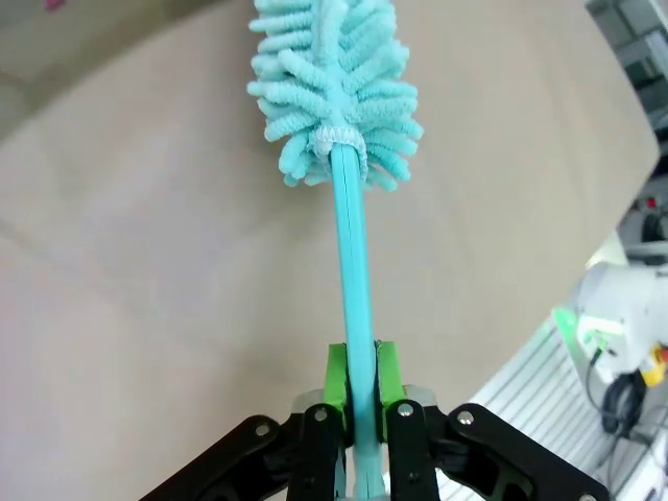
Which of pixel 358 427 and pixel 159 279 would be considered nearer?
pixel 358 427

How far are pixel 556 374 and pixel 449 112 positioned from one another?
1.471ft

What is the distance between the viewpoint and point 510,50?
35.3 centimetres

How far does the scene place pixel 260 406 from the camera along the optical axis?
10.31 inches

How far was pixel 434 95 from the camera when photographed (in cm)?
31.7

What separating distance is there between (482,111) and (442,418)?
1.046 feet

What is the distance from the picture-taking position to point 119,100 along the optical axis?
0.794 ft

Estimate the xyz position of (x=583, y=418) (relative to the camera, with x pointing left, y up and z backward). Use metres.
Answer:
(-0.438, -0.289, -0.533)

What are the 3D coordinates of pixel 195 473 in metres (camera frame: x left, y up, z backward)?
(0.036, -0.055, -0.080)

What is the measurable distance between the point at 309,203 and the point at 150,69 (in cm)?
17.0

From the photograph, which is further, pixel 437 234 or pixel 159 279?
pixel 437 234

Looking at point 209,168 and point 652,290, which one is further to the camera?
point 652,290

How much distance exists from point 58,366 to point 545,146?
49.5 centimetres

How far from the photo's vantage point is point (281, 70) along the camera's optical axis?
5.11 inches

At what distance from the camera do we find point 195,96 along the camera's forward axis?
0.850 ft

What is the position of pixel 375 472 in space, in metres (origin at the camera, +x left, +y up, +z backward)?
(-0.013, -0.074, -0.116)

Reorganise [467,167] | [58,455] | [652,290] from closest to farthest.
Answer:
1. [58,455]
2. [467,167]
3. [652,290]

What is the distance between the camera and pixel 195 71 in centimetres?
26.0

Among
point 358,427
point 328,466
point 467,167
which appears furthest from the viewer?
point 467,167

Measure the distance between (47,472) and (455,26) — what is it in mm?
566

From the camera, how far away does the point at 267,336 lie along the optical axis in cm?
26.6

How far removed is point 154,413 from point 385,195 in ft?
0.80

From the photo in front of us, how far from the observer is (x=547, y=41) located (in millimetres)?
376
